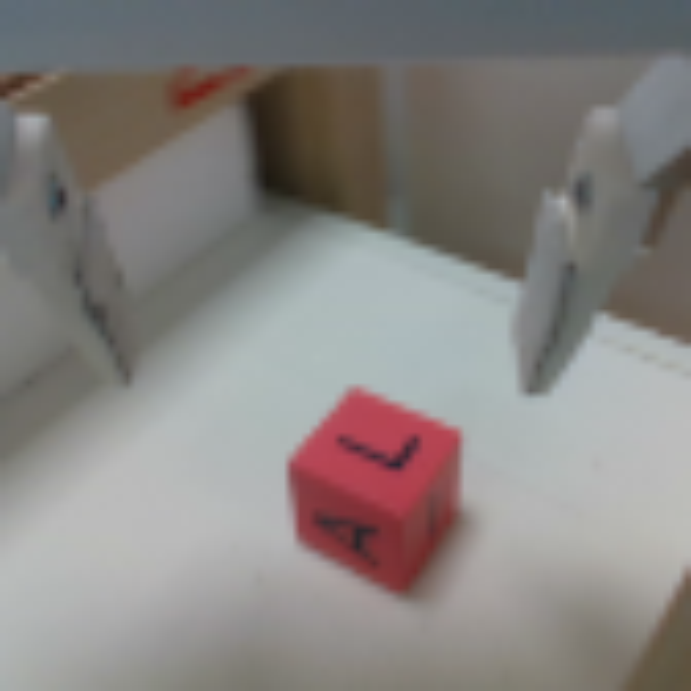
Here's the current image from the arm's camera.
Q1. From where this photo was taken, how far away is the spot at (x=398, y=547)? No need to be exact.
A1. around 219 millimetres

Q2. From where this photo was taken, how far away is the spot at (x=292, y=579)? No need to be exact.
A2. around 240 millimetres

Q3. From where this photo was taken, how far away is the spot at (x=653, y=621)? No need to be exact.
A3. around 230 millimetres

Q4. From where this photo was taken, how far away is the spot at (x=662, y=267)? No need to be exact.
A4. around 330 millimetres

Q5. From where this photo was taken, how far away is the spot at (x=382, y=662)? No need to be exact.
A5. around 223 millimetres

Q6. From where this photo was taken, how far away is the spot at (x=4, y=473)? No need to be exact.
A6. around 270 millimetres

